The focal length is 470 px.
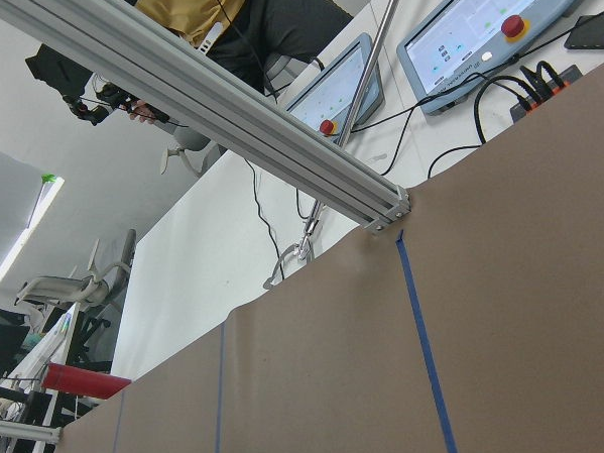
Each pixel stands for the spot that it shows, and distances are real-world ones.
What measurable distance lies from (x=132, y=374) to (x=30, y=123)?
2.091m

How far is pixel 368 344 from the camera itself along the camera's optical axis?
56.0cm

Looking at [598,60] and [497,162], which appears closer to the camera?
[497,162]

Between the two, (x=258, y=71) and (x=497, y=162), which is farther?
(x=258, y=71)

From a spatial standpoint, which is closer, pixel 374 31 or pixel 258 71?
pixel 374 31

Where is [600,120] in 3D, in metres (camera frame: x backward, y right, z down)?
(-0.447, 0.286, -0.101)

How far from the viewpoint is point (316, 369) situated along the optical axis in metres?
0.611

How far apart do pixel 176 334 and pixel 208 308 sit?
5.74 inches

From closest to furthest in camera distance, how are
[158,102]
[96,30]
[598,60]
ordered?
[96,30] < [158,102] < [598,60]

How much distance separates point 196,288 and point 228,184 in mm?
308

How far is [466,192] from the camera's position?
0.537 metres

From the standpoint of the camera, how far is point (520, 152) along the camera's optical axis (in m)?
0.502

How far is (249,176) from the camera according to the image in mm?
1244

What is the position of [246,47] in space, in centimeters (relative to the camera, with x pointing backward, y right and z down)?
(-147.7, -17.5, -56.4)

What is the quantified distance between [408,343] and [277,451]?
24.1 centimetres

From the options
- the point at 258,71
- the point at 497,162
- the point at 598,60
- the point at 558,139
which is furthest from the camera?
the point at 258,71

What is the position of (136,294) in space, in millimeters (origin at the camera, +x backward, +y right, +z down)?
(-1550, -551, 225)

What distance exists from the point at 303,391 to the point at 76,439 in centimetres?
86.1

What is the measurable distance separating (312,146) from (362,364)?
0.264 meters

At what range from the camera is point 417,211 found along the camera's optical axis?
1.898 feet

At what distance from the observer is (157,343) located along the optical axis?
1274mm

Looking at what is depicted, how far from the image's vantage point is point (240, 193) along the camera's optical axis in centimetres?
124.6

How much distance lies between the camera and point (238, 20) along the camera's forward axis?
1.442m
